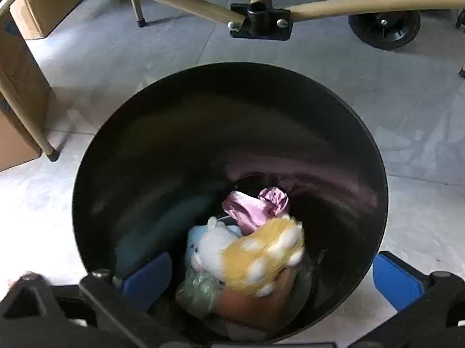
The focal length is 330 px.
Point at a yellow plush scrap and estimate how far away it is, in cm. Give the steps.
Pixel: (253, 259)
Opposite edges: (225, 283), (303, 236)
Span in the image = √((303 - 225)² + (283 - 236)²) = 91 px
True span ≈ 10.0 cm
Depth = focal length × true span / span in the image = 330 × 10.0 / 91 = 36.3 cm
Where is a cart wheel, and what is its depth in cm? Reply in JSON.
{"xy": [386, 31], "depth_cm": 66.9}
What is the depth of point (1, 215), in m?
0.47
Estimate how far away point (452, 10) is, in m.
0.84
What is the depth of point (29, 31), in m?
0.71
